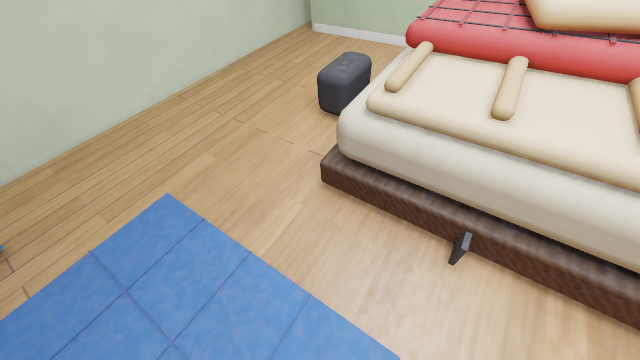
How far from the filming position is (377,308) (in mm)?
1112

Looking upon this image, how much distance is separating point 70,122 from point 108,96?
351 mm

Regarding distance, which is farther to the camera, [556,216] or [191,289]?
[191,289]

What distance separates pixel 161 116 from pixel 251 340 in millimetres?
2163

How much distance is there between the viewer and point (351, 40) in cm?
322.6

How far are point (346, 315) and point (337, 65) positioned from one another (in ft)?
5.701

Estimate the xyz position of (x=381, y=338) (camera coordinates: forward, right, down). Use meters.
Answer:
(1.036, 0.265, 0.682)

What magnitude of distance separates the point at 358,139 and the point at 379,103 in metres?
0.200

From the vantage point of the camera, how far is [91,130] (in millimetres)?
2104

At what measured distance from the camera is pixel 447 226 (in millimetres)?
1194

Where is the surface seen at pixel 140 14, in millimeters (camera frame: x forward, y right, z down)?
(2075, -1547, -1426)

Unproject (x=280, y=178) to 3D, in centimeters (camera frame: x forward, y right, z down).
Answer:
(167.7, -27.5, -1.0)

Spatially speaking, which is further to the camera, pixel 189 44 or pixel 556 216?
pixel 189 44

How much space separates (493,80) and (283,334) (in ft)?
4.954

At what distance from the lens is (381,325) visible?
106.7 centimetres

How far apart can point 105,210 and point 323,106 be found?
1732 millimetres

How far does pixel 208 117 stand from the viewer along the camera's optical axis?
2.226 m

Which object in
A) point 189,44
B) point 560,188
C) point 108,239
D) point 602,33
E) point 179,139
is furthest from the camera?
point 189,44

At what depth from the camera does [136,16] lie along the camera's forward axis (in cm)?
205.8

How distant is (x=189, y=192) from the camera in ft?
5.389

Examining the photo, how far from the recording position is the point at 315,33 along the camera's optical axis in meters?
3.478

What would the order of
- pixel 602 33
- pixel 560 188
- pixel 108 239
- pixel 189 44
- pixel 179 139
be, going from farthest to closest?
pixel 189 44, pixel 179 139, pixel 108 239, pixel 602 33, pixel 560 188

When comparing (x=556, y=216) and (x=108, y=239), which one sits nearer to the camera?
(x=556, y=216)
